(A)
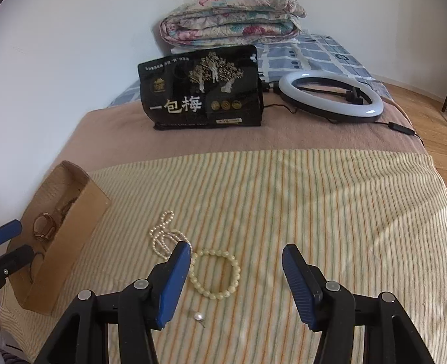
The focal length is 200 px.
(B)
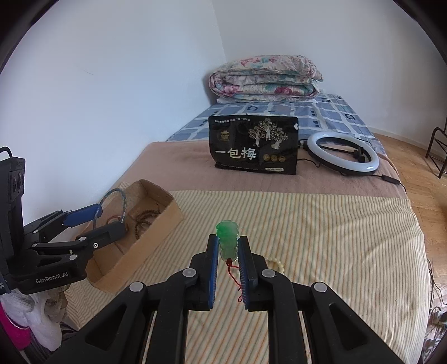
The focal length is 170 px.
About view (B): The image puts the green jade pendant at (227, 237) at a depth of 0.12 m.
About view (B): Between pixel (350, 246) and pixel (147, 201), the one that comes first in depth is pixel (350, 246).
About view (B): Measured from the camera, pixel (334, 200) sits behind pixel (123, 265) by 0.07 m.
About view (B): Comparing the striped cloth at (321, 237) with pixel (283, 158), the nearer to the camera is the striped cloth at (321, 237).
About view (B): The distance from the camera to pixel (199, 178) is 0.48 m.
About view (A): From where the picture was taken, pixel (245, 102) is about 0.32 m away.
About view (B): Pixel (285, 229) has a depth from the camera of 0.31 m.
